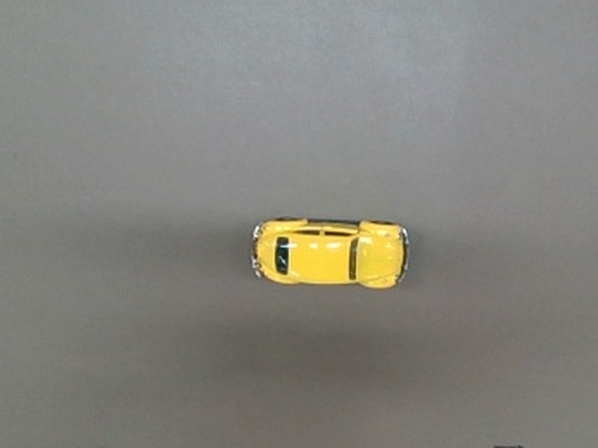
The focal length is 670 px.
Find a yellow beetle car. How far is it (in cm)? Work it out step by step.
Position in the image: (330, 253)
Opposite edges: (252, 251), (406, 255)
Size in the image = sqrt((406 - 252)^2 + (255 - 251)^2) = 154 px
Physical size ≈ 10.5 cm
Depth = focal length * physical size / size in the image = 670 * 10.5 / 154 = 45.7 cm
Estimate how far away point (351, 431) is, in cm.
52.3
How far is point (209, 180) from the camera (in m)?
0.488
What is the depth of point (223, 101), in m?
0.478
